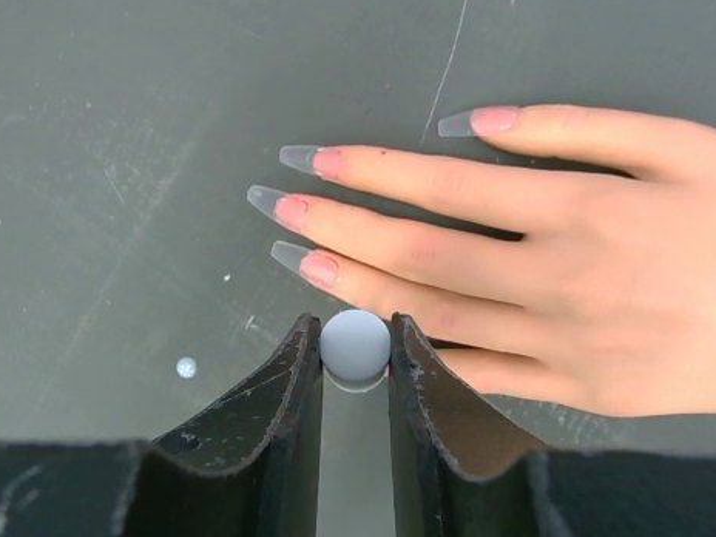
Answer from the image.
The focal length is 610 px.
(1) In three-dimensional space, how far apart are point column 110, row 267 and point column 329, row 232, in centimeters? Round it.
Solution: ~8cm
(2) How far away does point column 110, row 267 sit from the point where this was shot, in centimeters? Round it.
Solution: ~20cm
(3) Hey, which is nearer the camera, point column 329, row 232 or point column 502, row 516?
Solution: Point column 502, row 516
(4) Where along the depth axis is point column 162, row 344, counting from the camera, in centimeters? Round it.
Solution: ~20cm
